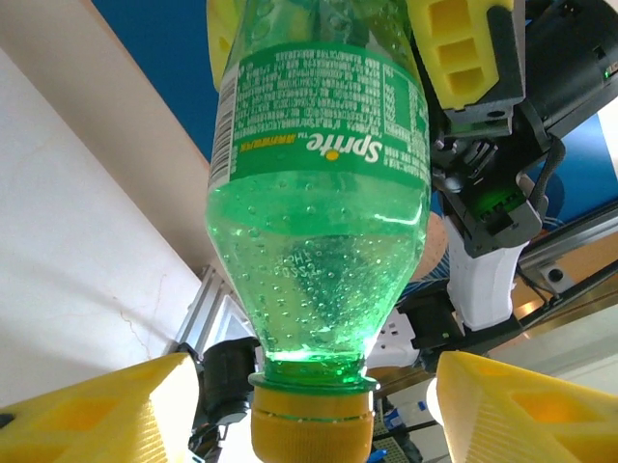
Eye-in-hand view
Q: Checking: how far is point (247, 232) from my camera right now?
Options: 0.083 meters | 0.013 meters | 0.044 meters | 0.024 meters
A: 0.083 meters
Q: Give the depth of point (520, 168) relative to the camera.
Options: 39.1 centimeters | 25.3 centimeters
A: 25.3 centimeters
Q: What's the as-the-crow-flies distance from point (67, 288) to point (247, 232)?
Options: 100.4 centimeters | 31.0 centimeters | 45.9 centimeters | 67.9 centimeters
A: 45.9 centimeters
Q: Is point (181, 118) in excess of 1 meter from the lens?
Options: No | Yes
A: No
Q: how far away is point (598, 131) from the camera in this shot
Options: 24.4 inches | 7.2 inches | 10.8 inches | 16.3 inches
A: 24.4 inches
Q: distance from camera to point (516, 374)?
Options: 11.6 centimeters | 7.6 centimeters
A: 7.6 centimeters
